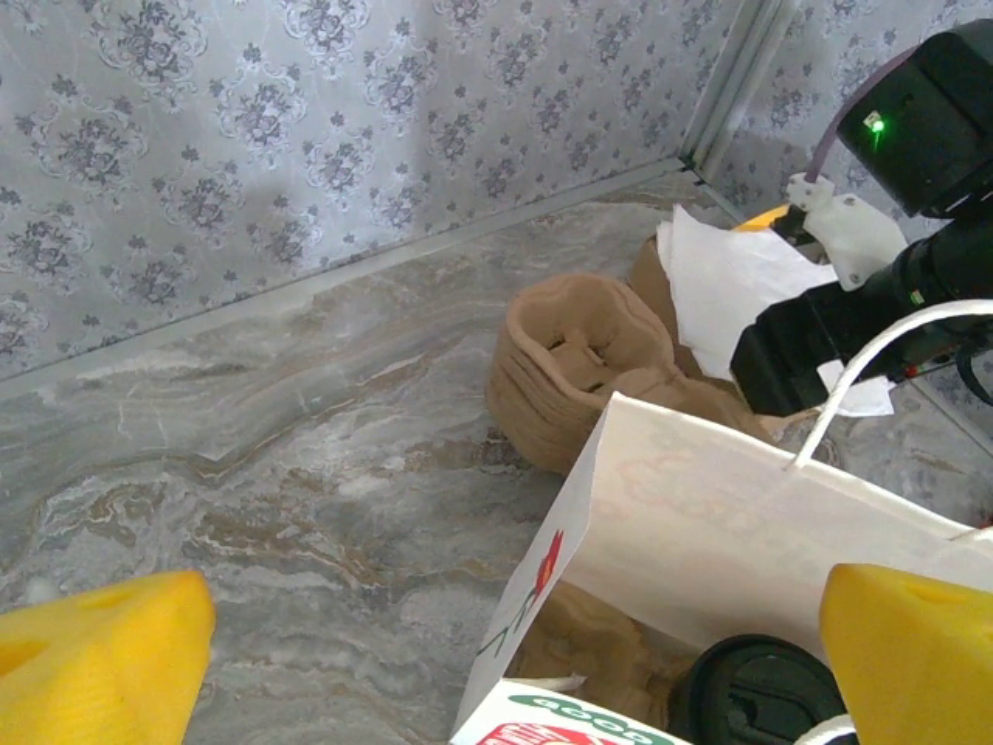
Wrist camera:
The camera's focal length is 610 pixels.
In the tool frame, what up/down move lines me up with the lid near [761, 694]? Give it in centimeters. down by 19.5
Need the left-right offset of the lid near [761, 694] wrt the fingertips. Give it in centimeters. right by 12.2
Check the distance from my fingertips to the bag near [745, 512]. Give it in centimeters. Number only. 19.7
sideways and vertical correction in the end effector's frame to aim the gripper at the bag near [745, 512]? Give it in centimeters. right by 10.0, down by 9.4
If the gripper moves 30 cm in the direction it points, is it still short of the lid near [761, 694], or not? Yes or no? No.
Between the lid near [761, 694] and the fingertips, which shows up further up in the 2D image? The fingertips.
